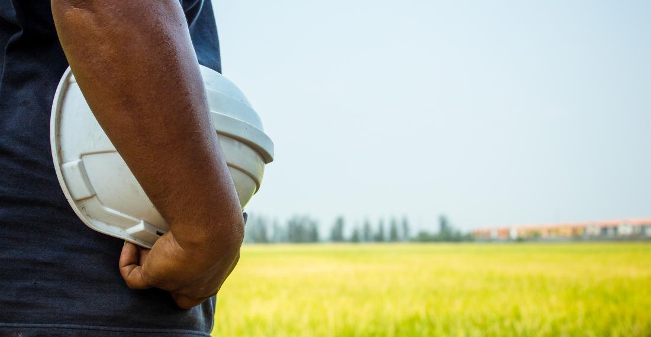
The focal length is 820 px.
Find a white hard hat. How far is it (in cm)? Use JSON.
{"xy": [115, 179], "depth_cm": 78.0}
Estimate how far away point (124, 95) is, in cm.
64.9
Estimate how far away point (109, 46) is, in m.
0.641
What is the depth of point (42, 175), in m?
0.766
